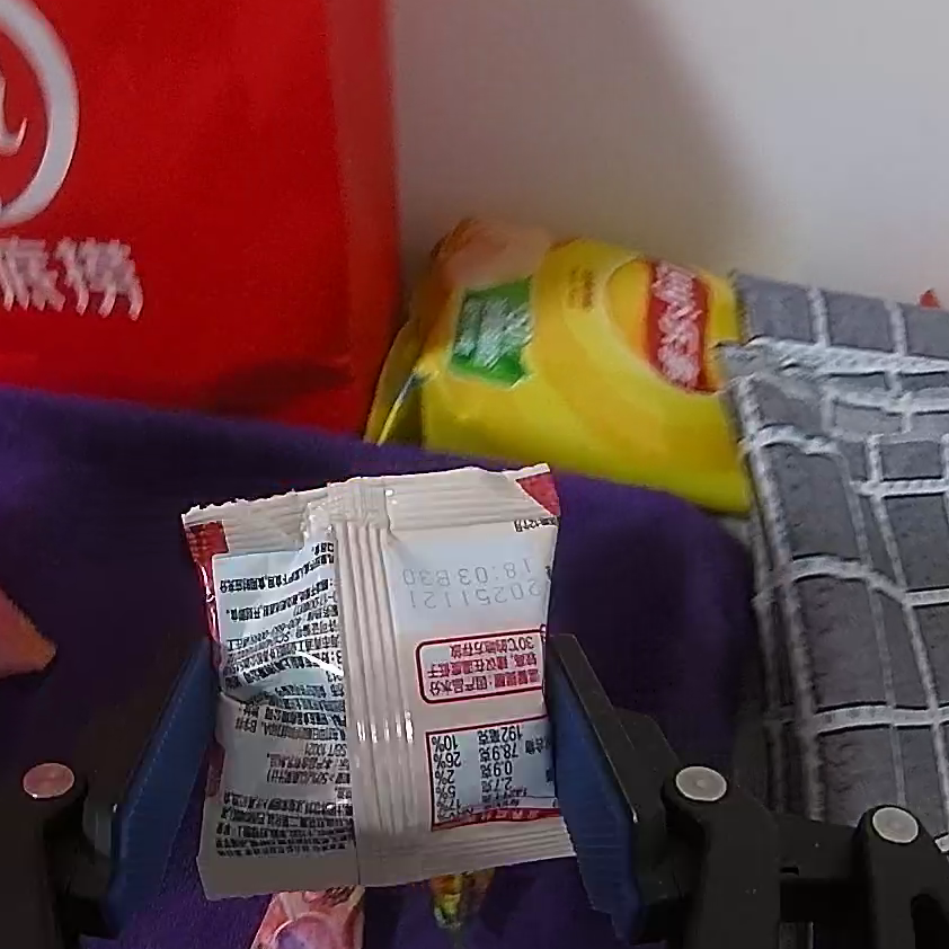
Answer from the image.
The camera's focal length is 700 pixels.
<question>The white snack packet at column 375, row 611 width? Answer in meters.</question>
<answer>Just about 0.052 m.</answer>
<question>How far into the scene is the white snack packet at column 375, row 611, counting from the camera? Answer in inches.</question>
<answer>The white snack packet at column 375, row 611 sits about 4.2 in away.</answer>
